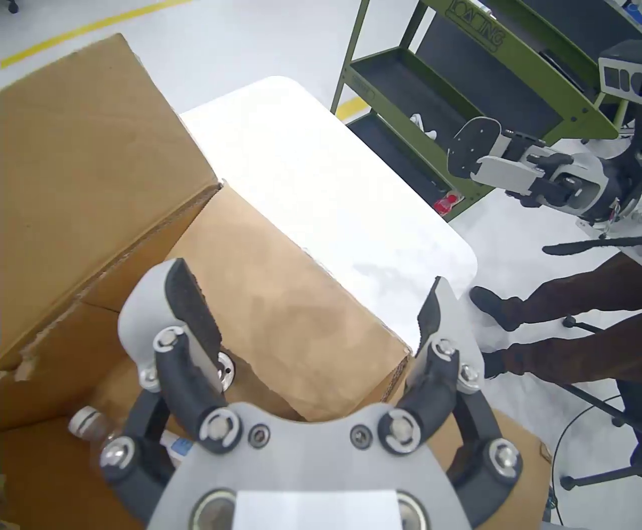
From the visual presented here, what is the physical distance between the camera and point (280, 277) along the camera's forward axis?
0.703ft

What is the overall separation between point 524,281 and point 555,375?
62.8 cm

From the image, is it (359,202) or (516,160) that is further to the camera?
(359,202)

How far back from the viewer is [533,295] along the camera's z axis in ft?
3.069

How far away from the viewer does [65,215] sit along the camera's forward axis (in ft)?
0.529

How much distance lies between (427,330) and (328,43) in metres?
2.258

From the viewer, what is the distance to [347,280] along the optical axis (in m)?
0.399

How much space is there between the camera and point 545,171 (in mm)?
194

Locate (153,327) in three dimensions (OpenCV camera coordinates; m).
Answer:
(-0.056, 0.021, 0.082)

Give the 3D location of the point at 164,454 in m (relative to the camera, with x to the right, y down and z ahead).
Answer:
(-0.046, 0.059, 0.071)

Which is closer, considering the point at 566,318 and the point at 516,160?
the point at 516,160

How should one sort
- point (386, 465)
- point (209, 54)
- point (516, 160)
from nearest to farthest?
point (386, 465) < point (516, 160) < point (209, 54)

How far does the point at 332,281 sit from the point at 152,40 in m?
2.081

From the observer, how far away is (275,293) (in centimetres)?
21.5

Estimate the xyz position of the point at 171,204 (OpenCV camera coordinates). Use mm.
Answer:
(-126, -57, 210)

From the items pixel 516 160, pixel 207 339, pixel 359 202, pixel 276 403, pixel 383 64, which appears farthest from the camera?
pixel 383 64

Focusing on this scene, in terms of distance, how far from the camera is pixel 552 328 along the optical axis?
45.90 inches

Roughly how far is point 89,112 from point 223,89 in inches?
59.38

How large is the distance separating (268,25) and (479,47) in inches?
58.22

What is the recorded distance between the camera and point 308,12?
5.764 feet

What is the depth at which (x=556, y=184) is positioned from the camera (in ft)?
0.630

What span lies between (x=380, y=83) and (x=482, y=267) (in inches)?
39.44
